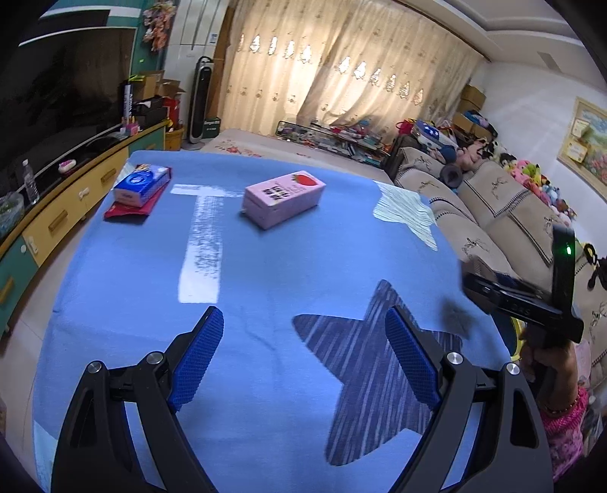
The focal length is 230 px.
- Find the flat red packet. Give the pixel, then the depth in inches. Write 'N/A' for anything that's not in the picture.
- (126,210), 9 inches
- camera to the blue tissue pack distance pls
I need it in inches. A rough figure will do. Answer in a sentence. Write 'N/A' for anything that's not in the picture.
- The picture puts the blue tissue pack at a depth of 10 inches.
